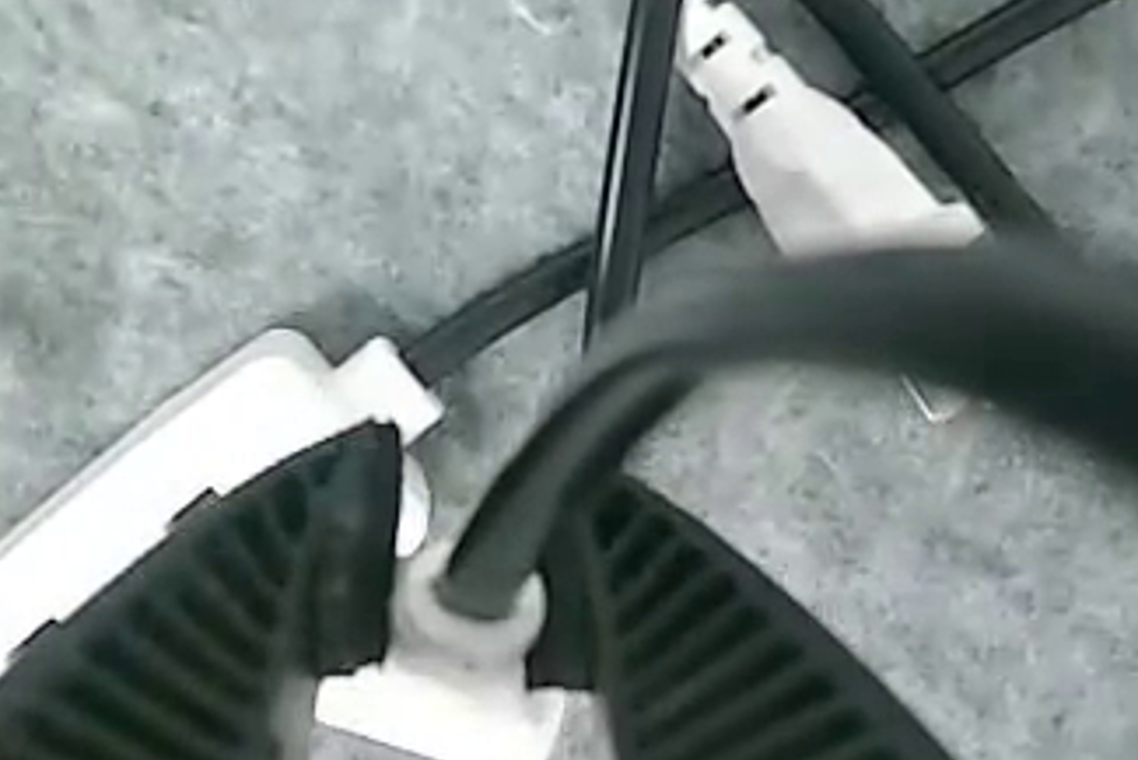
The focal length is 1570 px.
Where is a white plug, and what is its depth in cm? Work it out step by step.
Pixel: (828, 183)
Edge pixels: (753, 202), (839, 105)
Size in pixels = √((839 - 753)² + (202 - 105)²) = 130 px
Physical size ≈ 1.4 cm
Depth = focal length × physical size / size in pixels = 1570 × 1.4 / 130 = 16.9 cm
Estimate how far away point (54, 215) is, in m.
0.18
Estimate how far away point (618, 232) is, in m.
0.17
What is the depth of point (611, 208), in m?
0.17
